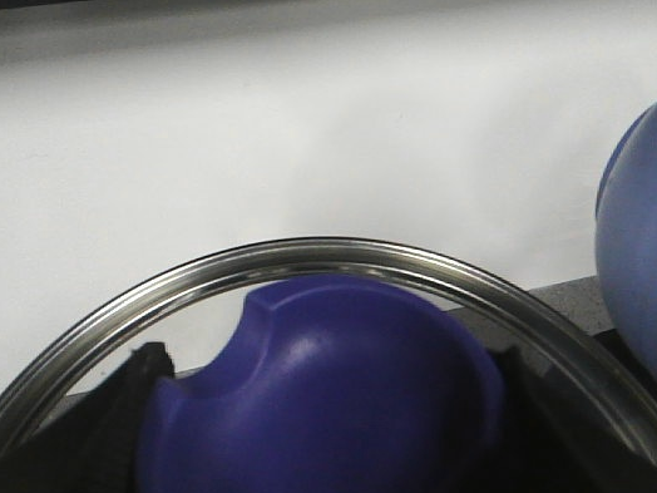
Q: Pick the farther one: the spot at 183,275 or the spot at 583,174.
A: the spot at 583,174
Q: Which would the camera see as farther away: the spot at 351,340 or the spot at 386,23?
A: the spot at 386,23
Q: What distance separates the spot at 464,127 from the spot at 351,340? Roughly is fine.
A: around 14 in
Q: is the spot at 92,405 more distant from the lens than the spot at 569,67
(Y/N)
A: N
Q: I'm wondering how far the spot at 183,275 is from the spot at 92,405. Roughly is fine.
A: around 3 in
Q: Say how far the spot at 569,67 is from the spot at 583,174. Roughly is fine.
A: around 4 in
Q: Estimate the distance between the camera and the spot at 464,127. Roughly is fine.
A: around 17 in
